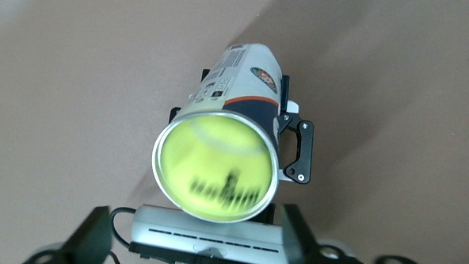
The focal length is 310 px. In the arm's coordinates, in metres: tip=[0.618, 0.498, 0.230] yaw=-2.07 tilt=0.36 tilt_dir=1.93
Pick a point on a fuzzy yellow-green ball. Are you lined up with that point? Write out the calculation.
Fuzzy yellow-green ball: at (215, 166)
Where the gripper would land: (210, 179)
Offset right in the picture ~ 0.003 m
Offset up in the picture ~ 0.007 m
Picture right, in the arm's axes = (cos(yaw), sin(yaw)) = (cos(-2.07), sin(-2.07)) = (-0.479, -0.878)
Picture up, in the arm's axes = (-sin(yaw), cos(yaw)) = (0.878, -0.479)
Move = offset right * picture right + offset up * picture up = 0.003 * (-0.479, -0.878) + 0.007 * (0.878, -0.479) = (0.005, -0.006) m
New position = tip + move = (0.618, 0.498) + (0.005, -0.006) = (0.623, 0.492) m
Distance to move = sqrt(0.005**2 + (-0.006)**2) = 0.008 m
Lined up (within 0.02 m)? 0.008 < 0.02, so yes
